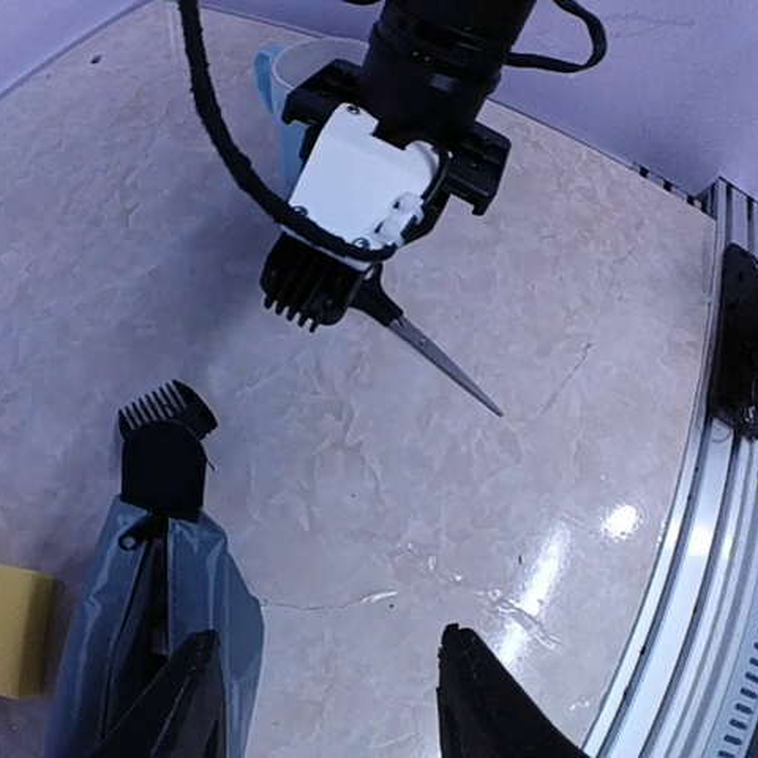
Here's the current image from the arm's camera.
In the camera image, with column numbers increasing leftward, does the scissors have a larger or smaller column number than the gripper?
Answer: smaller
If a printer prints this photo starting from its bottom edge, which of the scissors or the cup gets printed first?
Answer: the scissors
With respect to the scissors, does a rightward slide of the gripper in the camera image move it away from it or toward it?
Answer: toward it
